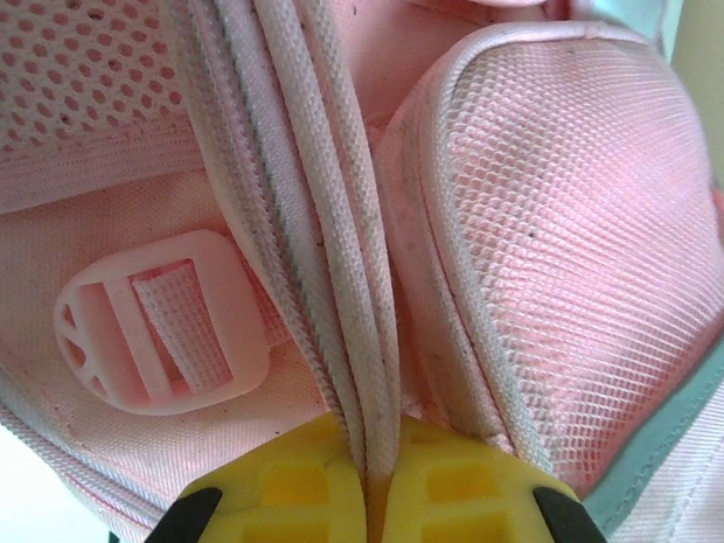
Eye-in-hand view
How far away does the surface at (157, 377) sit from the point where this was shot?
13.7 centimetres
How far off is the surface at (117, 345) from the surface at (46, 495)?
5.3 centimetres
Report the depth difference of the surface at (117, 345) with respect to the surface at (300, 443).
5.6 centimetres
